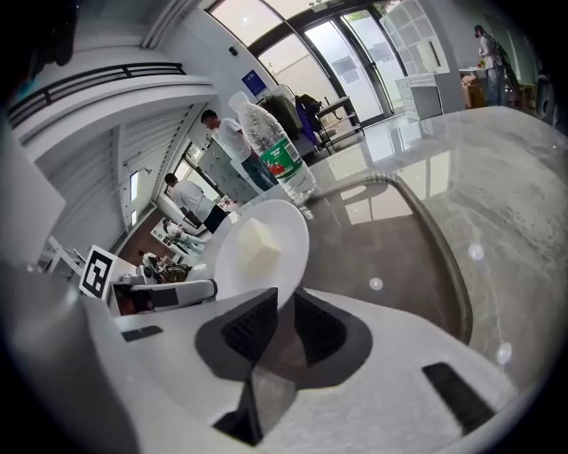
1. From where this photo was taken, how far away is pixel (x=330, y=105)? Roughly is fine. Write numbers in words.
one hundred eighty-seven centimetres
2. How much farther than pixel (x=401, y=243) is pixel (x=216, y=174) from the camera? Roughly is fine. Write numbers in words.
two hundred eighty-three centimetres
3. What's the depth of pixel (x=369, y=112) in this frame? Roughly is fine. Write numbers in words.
two hundred one centimetres
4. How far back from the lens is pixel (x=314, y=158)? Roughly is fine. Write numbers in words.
two hundred sixty-three centimetres
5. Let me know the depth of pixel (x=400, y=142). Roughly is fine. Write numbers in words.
twenty-one centimetres
